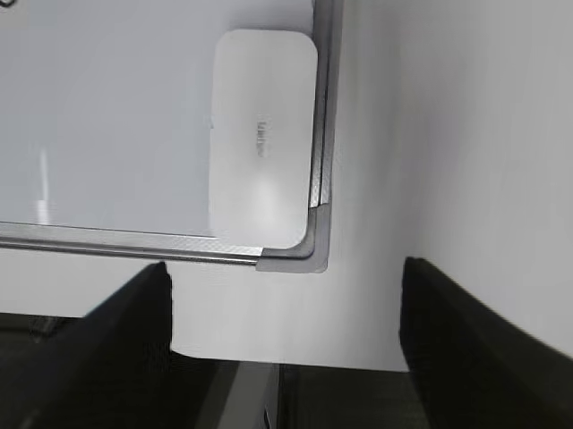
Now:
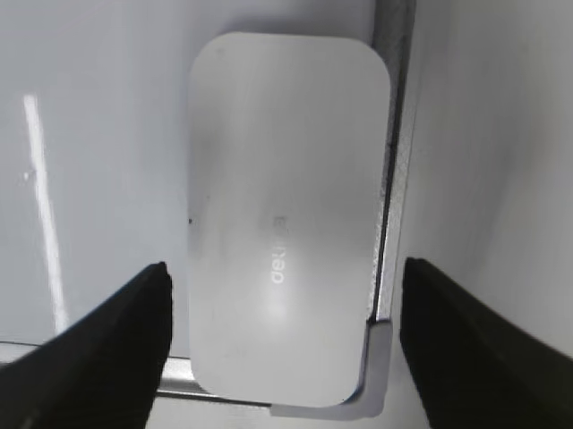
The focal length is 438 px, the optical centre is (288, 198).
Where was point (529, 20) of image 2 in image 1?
[399, 21]
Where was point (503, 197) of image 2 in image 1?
[394, 125]
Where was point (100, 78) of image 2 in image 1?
[154, 55]
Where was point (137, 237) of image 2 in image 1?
[170, 155]
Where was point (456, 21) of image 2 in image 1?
[358, 22]
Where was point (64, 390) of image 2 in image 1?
on the gripper
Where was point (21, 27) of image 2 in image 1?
[109, 26]
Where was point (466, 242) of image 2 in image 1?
[375, 155]
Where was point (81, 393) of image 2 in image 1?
on the gripper
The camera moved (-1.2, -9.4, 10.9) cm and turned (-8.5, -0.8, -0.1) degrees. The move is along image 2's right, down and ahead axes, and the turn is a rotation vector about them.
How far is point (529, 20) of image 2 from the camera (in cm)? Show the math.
Same point in image 1: (399, 21)
Lens distortion: small
With the camera's turn undone = (399, 21) rotated by (8.5, 0.8, 0.1) degrees = (415, -61)
Shift in x = 415 − 529 = -114 px
Pixels from centre = 415 − 288 = 127 px
Depth = (focal length × move right − pixels from centre × move ahead) ÷ shift = (438 × (-1.2) − 127 × 10.9) ÷ (-114) = (-525.6 − 1384.3) ÷ (-114) = -1909.9 ÷ (-114) = 16.8 cm
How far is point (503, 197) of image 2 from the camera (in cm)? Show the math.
Same point in image 1: (394, 125)
Lens distortion: small
With the camera's turn undone = (394, 125) rotated by (8.5, 0.8, 0.1) degrees = (405, 56)
Shift in y = 56 − 197 = -141 px
Pixels from centre = 56 − 198 = -142 px
Depth = (focal length × move down − pixels from centre × move ahead) ÷ shift = (438 × (-9.4) − (-142) × 10.9) ÷ (-141) = (-4117.2 − (-1547.8)) ÷ (-141) = -2569.4 ÷ (-141) = 18.2 cm
